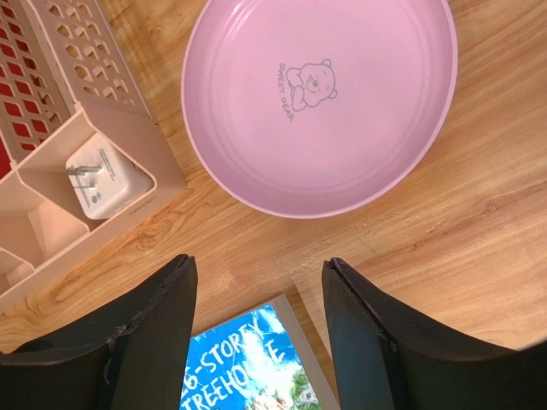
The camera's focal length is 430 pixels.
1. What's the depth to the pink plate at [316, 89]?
30.3 cm
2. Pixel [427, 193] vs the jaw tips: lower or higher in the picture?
higher
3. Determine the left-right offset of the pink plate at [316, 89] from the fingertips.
4.2 cm right
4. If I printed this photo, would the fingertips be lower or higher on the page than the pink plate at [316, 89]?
lower
